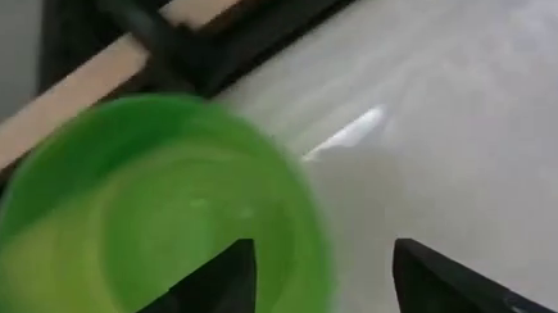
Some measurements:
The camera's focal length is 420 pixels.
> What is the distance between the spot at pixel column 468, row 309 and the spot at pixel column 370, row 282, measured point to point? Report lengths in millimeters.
101mm
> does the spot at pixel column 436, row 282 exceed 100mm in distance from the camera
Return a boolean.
false
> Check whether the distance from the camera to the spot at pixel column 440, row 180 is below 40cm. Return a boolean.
true
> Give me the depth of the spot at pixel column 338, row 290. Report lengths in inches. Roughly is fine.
7in
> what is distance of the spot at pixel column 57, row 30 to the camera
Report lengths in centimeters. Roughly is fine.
17cm
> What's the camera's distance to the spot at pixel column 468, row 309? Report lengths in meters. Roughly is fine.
0.07m
